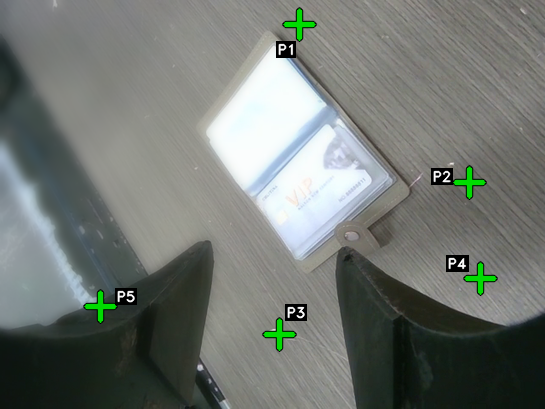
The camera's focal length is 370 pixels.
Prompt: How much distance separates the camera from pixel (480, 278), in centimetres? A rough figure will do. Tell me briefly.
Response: Approximately 23 cm.

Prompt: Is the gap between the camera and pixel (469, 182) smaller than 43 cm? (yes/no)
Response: Yes.

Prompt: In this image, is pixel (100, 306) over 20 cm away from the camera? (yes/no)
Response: No.

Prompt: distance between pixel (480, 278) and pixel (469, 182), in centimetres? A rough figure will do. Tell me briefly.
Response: Around 6 cm.

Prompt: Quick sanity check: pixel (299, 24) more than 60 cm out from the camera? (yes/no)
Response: No.

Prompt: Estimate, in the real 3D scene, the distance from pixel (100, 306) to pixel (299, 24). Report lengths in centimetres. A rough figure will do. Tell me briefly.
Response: Estimated: 25 cm.

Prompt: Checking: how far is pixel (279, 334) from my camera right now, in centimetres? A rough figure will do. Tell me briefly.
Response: 31 cm.

